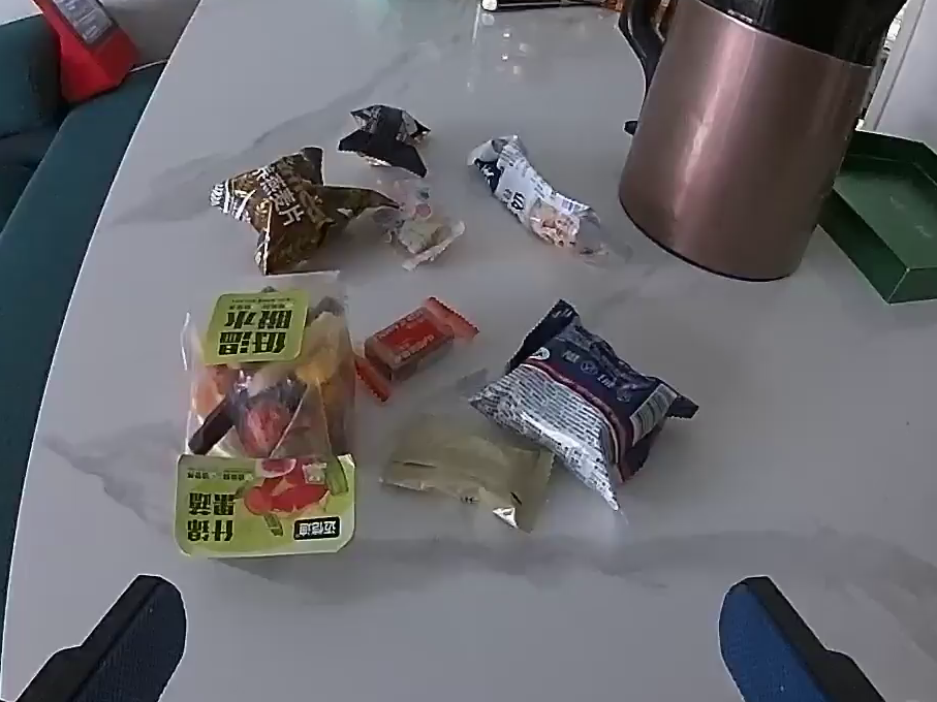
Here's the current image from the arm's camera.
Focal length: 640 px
Input: Which way could the twisted white wrapper at (532,199) slide in the image and risk hitting the big copper kettle at (744,117), left or right?
Output: right
Input: Looking from the camera, should the label 'the twisted white wrapper at (532,199) is on the left of the little black packet at (387,137)' be rejected?
Output: yes
Input: In image terms, which way, left or right, should the gripper shift to go from the little black packet at (387,137) over to the small red gadget at (85,39)?
Output: left
Input: If the true camera distance of the twisted white wrapper at (532,199) were mistakenly recorded as the distance of the pale flat packet at (470,473), would the recorded value for the pale flat packet at (470,473) be too low or too high?
Output: too high
Input: A robot must reject the incorrect claim about distance to the camera. Which does it reject: the pale flat packet at (470,473) is nearer or the twisted white wrapper at (532,199) is nearer?
Output: the twisted white wrapper is nearer
